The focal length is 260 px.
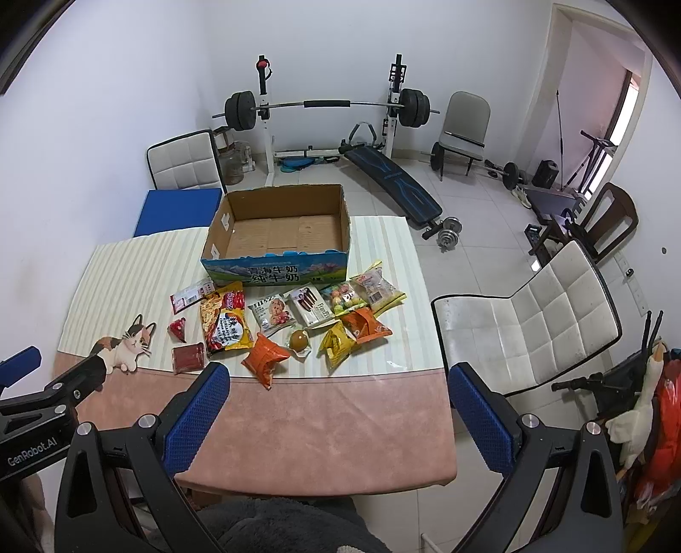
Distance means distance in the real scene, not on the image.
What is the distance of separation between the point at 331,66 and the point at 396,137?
0.95m

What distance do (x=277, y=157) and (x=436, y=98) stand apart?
156.5cm

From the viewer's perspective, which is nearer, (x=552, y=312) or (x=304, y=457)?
(x=304, y=457)

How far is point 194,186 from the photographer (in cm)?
120.3

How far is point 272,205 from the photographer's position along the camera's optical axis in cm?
72.3

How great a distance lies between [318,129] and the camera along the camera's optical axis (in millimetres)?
2022

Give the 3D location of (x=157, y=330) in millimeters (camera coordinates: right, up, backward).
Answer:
(-472, -107, -565)

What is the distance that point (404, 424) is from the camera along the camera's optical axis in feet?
1.55

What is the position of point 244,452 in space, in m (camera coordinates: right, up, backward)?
(-0.188, -0.327, -0.429)

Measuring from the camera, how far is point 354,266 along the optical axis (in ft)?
2.21

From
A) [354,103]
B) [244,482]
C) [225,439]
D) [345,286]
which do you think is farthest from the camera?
[354,103]

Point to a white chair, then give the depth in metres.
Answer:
(532,314), 0.841 metres

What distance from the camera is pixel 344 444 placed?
17.71 inches

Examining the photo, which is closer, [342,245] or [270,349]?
[270,349]

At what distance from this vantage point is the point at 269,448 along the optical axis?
0.44m

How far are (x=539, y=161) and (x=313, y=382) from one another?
11.142 ft

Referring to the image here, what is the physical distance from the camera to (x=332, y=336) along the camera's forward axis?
1.772 feet

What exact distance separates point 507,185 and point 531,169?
23.75 inches
